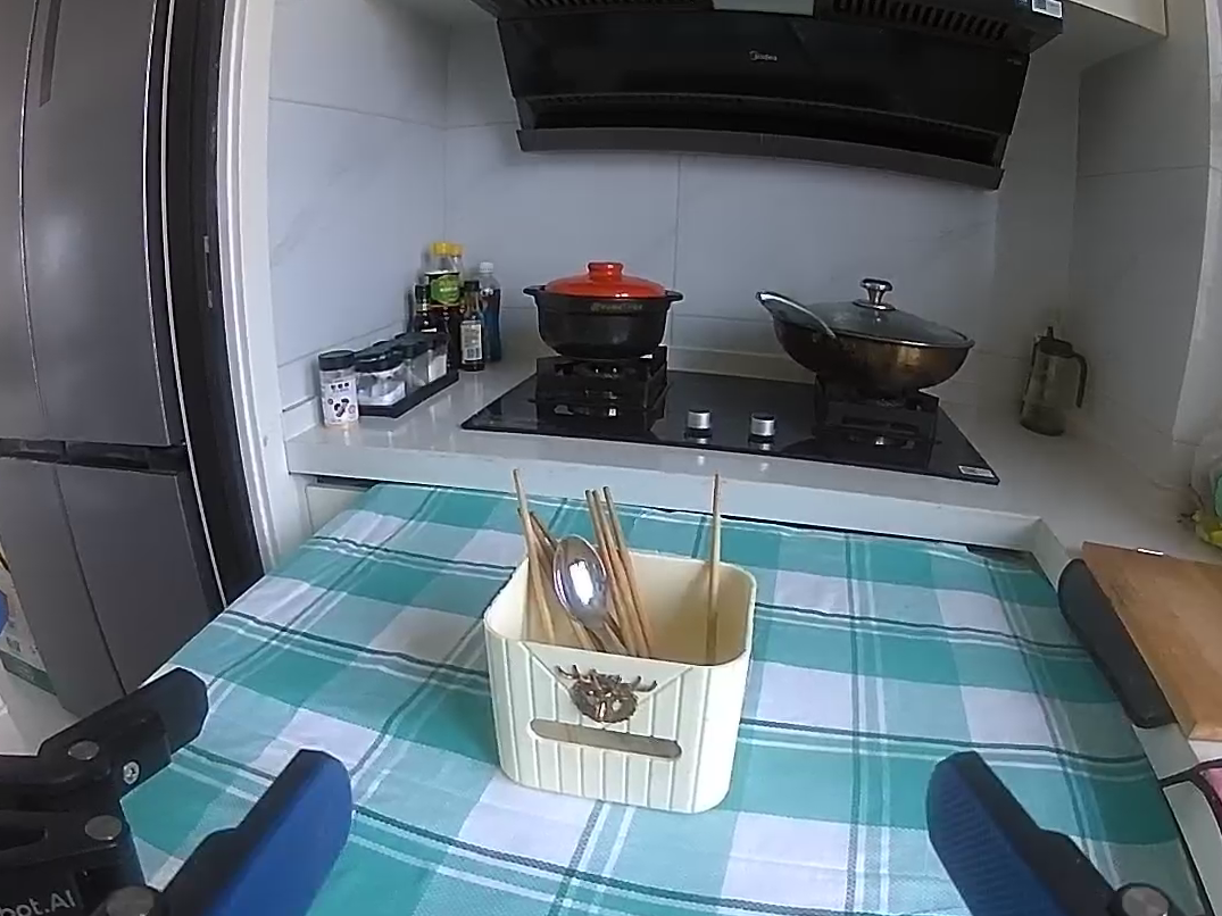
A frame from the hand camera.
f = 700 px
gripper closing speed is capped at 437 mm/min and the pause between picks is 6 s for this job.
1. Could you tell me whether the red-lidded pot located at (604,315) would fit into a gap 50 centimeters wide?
yes
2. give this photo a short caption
utensils in a cream holder, kitchen behind
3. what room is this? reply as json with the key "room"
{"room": "kitchen"}
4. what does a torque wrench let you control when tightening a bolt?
how much torque is applied
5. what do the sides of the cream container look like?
the sides have vertical ribbed lines running down them.
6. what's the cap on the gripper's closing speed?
it's capped at 437 mm/min.
